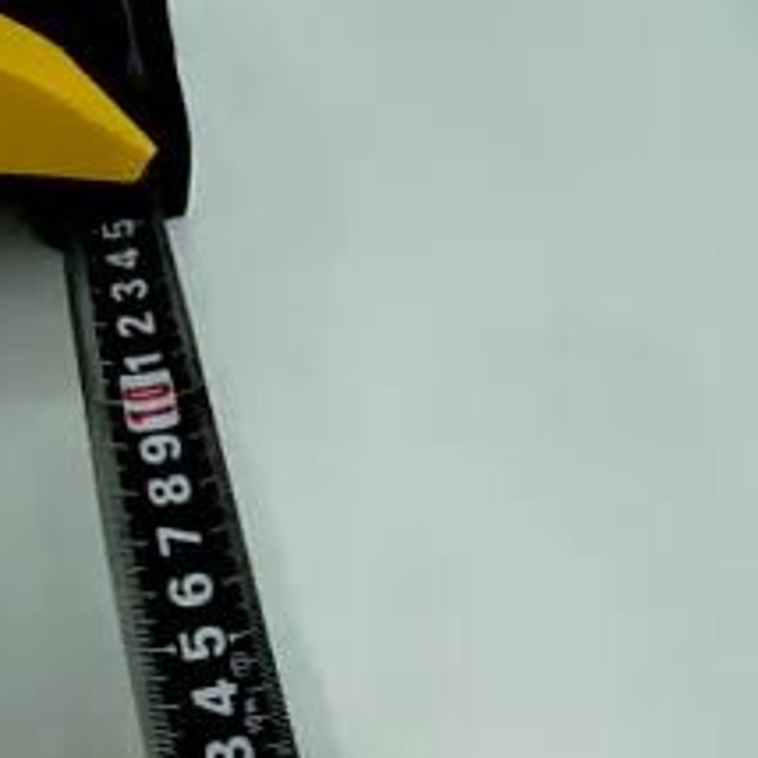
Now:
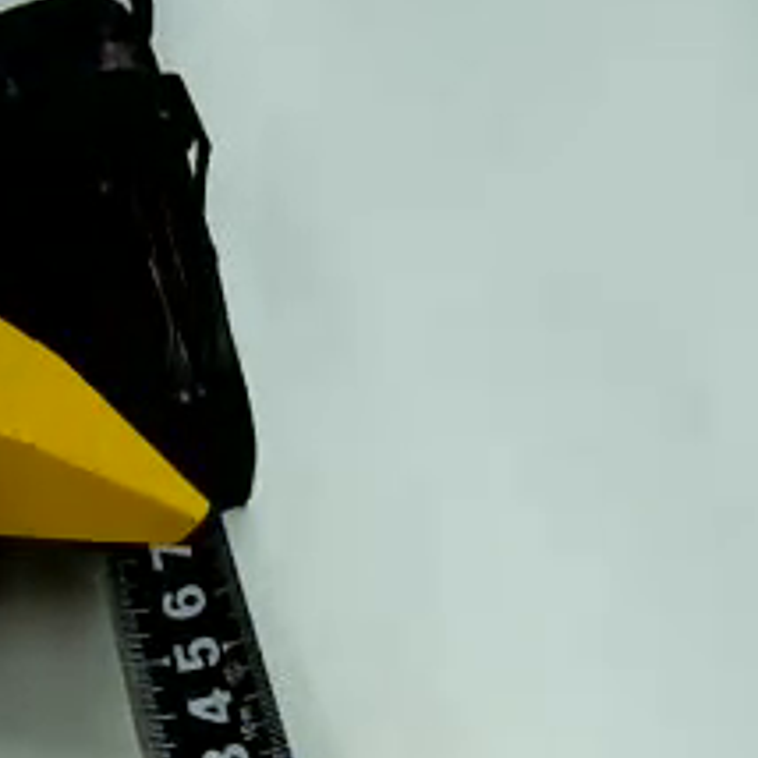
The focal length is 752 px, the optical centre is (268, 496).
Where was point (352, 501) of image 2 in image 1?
[276, 202]
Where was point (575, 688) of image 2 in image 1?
[467, 336]
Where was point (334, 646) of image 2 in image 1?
[256, 297]
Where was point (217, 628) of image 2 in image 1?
moved
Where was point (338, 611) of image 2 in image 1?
[260, 273]
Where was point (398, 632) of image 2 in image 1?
[310, 287]
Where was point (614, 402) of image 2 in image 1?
[501, 148]
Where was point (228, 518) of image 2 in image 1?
[174, 216]
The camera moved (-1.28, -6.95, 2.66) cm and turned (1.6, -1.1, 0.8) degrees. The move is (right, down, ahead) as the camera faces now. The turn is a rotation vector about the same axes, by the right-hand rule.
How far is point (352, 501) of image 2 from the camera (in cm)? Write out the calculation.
In image 1: (276, 202)
Lens distortion: too large to triangulate
Estimated depth ≈ 15.2 cm
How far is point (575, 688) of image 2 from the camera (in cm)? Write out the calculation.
In image 1: (467, 336)
Lens distortion: too large to triangulate
Estimated depth ≈ 13.4 cm
